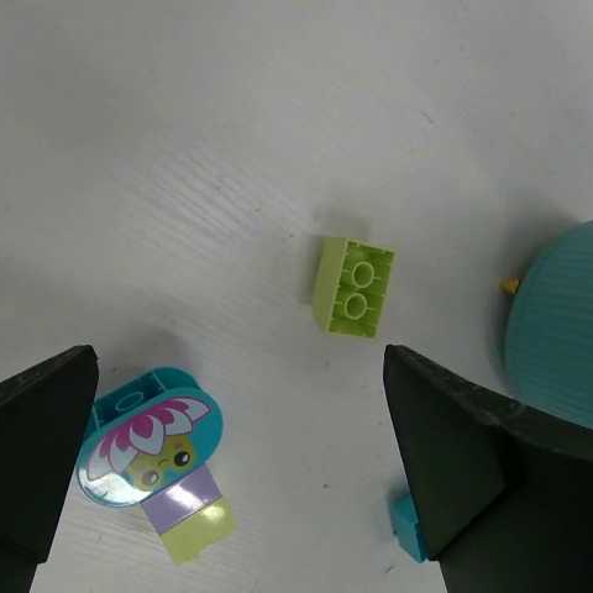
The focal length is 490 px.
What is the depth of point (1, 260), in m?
0.193
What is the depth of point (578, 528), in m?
0.060
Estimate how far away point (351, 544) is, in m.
0.296
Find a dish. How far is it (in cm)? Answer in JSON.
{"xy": [584, 321], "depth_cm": 25.2}
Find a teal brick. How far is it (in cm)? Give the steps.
Position in the image: (407, 526)
Edge pixels: (398, 497), (415, 560)
Apparent size = √((415 − 398)² + (560 − 497)²) = 65 px
Actual size ≈ 3.8 cm
Depth = focal length × actual size ÷ apparent size = 490 × 3.8 ÷ 65 = 28.6 cm
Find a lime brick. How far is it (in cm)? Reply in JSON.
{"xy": [353, 284], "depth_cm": 23.9}
